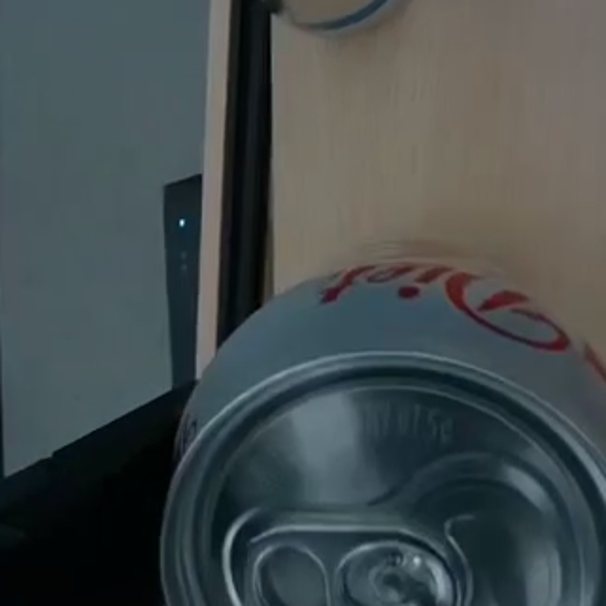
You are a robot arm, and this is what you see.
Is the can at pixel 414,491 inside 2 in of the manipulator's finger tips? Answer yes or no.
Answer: Yes
